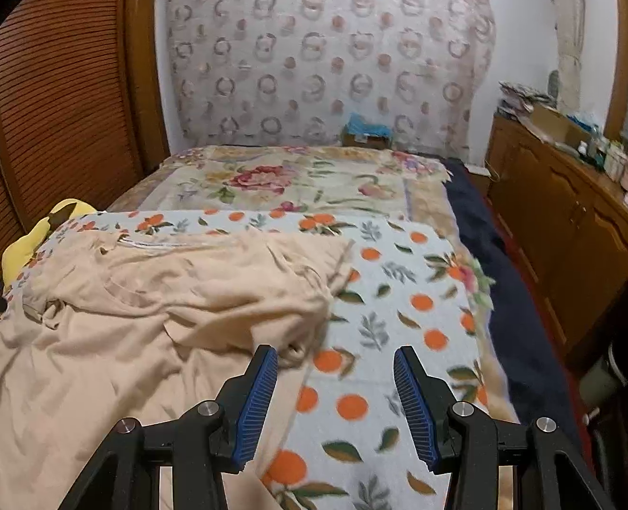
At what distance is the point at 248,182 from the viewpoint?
108.4 centimetres

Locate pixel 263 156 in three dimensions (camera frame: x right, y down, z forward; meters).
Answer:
(-0.236, -0.458, 1.294)

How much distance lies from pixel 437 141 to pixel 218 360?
2038 mm

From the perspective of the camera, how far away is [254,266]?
264 millimetres

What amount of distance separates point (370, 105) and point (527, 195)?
1.15m

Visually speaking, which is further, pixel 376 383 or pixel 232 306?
pixel 232 306

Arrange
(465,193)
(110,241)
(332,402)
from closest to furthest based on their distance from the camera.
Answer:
1. (332,402)
2. (110,241)
3. (465,193)

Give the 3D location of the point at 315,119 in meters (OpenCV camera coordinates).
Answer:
(-0.001, -0.949, 1.896)

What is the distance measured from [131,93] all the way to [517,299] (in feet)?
5.42

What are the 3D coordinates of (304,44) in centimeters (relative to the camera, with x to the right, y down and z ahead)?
(-9.0, -139.5, 157.0)

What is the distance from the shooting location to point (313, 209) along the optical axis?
898mm

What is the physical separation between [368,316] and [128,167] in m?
1.38

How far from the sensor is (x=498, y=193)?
5.375 feet

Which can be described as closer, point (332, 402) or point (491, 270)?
point (332, 402)

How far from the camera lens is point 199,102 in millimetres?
1890

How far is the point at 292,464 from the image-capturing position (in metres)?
0.15

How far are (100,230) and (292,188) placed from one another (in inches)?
28.41

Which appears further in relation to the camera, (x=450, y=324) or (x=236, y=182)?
(x=236, y=182)

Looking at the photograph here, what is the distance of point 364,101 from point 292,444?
6.590 feet

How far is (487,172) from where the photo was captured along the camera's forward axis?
177.5 cm

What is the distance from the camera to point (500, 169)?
1599 mm

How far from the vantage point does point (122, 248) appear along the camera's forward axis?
333mm

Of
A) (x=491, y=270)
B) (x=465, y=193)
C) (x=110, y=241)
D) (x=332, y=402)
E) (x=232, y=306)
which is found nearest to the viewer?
(x=332, y=402)
